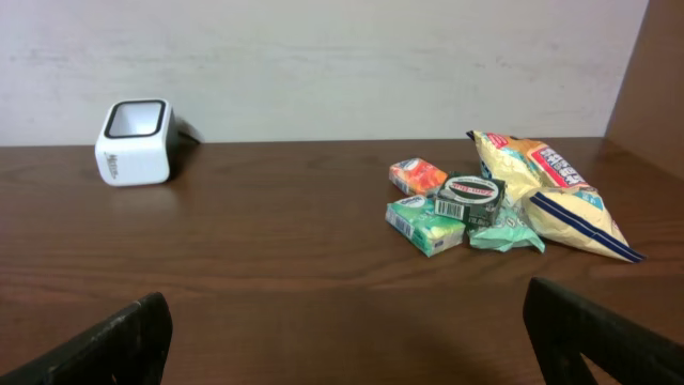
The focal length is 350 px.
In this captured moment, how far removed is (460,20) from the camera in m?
0.522

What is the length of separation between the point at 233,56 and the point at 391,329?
44.2 centimetres

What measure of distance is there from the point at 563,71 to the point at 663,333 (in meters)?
0.445

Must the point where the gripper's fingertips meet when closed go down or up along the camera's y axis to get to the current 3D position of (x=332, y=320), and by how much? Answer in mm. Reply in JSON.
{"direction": "down", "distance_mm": 74}

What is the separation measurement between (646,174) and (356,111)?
0.459m

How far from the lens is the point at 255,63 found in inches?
20.75

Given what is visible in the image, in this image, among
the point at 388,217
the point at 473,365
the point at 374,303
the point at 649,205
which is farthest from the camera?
the point at 649,205

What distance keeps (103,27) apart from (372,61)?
392 mm

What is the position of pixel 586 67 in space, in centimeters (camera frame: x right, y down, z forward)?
(41.6, -20.7, 57.7)

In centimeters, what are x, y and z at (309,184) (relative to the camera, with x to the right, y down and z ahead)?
(-4.1, -0.9, 48.7)

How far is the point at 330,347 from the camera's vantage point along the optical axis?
27.1 centimetres

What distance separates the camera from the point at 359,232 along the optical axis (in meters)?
0.396

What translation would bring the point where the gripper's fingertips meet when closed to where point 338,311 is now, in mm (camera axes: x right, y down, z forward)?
(0, 70, 206)

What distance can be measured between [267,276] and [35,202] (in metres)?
0.339

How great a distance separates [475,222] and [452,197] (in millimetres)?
35

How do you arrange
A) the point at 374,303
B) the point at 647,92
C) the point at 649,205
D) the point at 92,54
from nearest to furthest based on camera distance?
the point at 374,303
the point at 649,205
the point at 92,54
the point at 647,92

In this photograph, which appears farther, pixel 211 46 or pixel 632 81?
pixel 632 81

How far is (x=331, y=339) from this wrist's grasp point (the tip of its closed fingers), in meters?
0.200

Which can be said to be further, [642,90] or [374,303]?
[642,90]

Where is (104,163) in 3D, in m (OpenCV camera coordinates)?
(-0.299, -0.035, 0.438)

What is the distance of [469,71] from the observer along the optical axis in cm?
56.3

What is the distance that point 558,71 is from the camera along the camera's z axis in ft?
1.890

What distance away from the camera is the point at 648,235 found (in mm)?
398

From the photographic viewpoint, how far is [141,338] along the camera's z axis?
0.078m

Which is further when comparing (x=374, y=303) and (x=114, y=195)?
(x=114, y=195)

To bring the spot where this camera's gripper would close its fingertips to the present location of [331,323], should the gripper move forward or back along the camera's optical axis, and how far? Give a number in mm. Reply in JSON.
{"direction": "forward", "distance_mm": 196}

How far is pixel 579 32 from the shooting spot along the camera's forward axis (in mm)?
548
